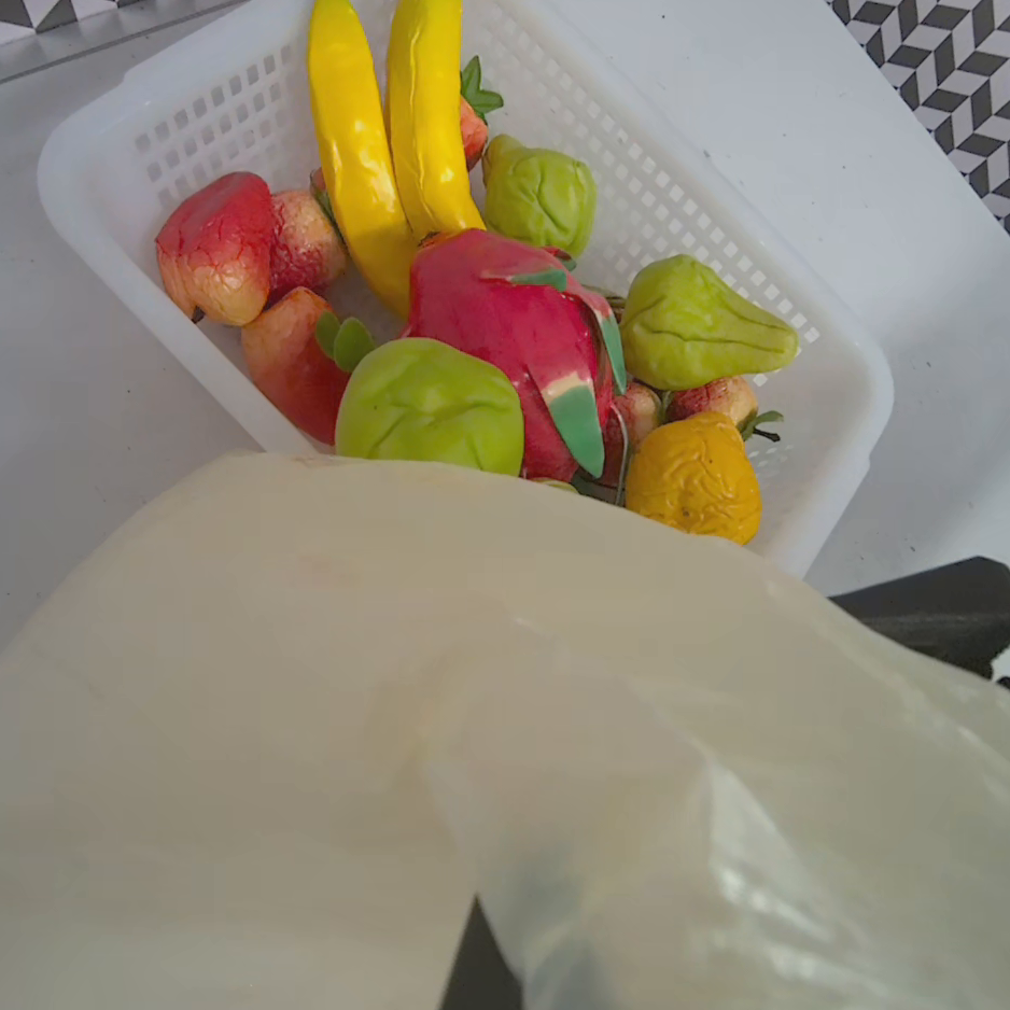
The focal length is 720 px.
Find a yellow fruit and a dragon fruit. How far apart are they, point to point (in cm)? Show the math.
Yellow fruit: pixel (695, 490), depth ≈ 34.3 cm
Dragon fruit: pixel (501, 302), depth ≈ 31.7 cm
Difference in the image plane ≈ 11.9 cm
Depth difference = 34.3 − 31.7 = 2.6 cm
Distance = √(difference in the image plane² + depth difference²) = √(11.9² + 2.6²) = 12.2 cm
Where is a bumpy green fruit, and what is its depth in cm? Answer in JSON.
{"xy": [695, 333], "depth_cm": 37.7}
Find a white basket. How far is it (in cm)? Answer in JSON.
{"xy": [207, 113], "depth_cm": 34.7}
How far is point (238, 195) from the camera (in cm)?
35.7
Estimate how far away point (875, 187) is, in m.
0.59
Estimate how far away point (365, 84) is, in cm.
36.1
